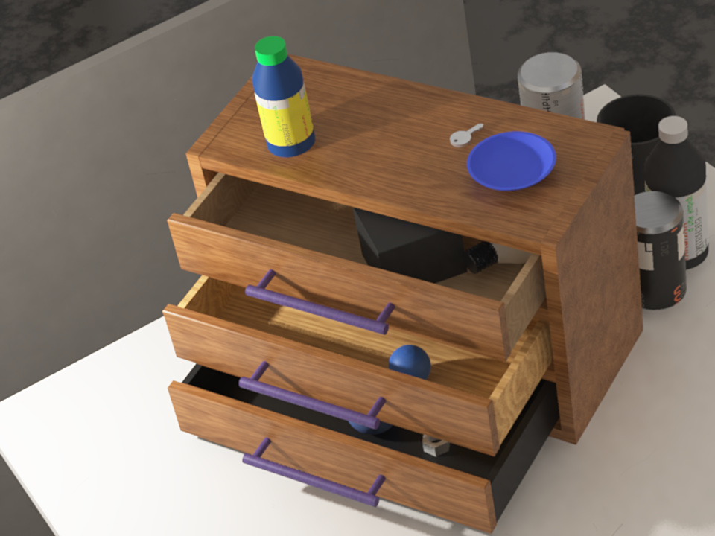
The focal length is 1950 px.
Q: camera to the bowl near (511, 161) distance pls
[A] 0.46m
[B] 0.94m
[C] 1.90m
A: C
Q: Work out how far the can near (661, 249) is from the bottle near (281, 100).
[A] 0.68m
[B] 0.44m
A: B
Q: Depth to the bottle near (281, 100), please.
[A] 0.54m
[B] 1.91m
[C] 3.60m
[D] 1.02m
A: B
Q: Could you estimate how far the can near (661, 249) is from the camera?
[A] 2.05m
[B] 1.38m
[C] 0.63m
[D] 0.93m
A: A
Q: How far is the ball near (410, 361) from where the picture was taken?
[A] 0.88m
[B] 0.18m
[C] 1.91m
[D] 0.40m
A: C
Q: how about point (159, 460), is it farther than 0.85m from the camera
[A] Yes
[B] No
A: A
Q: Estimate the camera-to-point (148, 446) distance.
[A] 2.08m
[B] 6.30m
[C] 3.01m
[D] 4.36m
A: A
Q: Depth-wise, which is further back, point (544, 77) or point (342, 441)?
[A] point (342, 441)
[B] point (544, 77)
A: B
